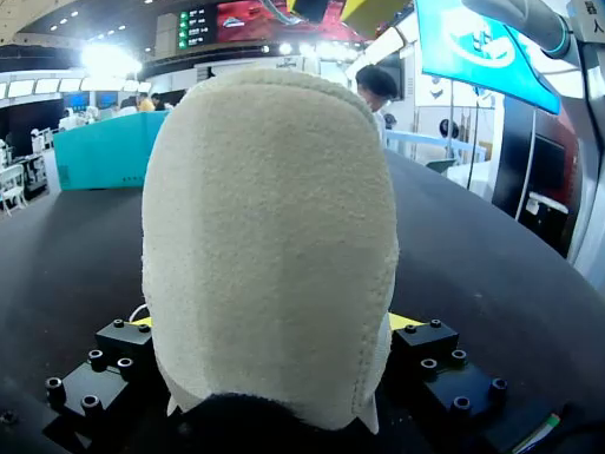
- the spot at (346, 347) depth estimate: 5.1 centimeters.
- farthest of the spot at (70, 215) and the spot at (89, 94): The spot at (89, 94).
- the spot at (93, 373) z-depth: 4.3 centimeters.
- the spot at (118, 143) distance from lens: 34.4 centimeters.
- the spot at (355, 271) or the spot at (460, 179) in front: The spot at (355, 271).
